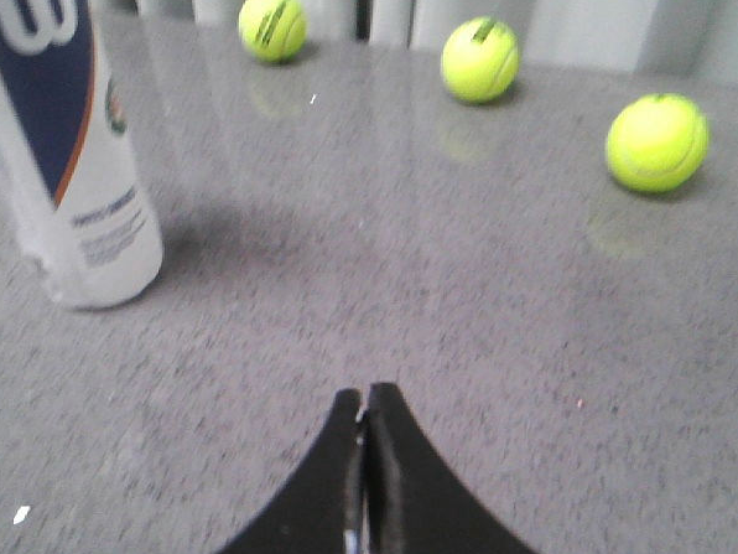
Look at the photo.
[INFO] depth to pixel (487, 269): 39.6 cm
[INFO] depth to pixel (649, 485): 28.7 cm
[INFO] depth to pixel (453, 529): 7.0 cm
[INFO] depth to pixel (103, 221): 33.6 cm
[INFO] depth to pixel (214, 479): 28.9 cm
[INFO] depth to pixel (483, 456): 29.7 cm
